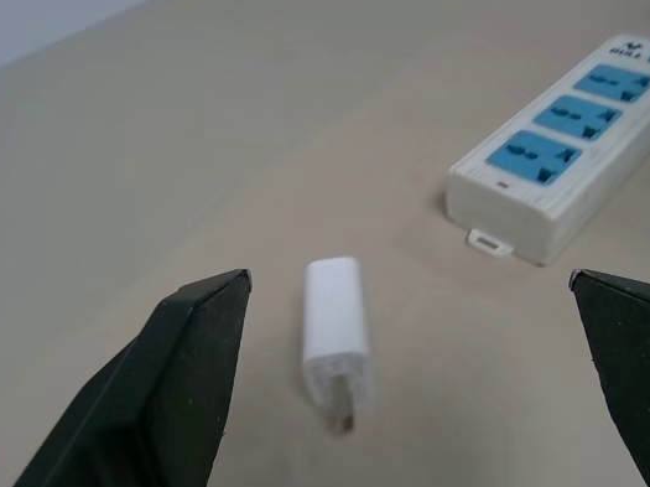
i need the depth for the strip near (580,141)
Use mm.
243 mm from the camera.

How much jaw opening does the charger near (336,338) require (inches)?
Best guess: 1.0 in.

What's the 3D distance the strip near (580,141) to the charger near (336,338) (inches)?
It comes to 6.2 in.

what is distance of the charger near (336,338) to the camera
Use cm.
Depth: 18.4 cm.

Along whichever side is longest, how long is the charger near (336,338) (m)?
I'd say 0.072 m.

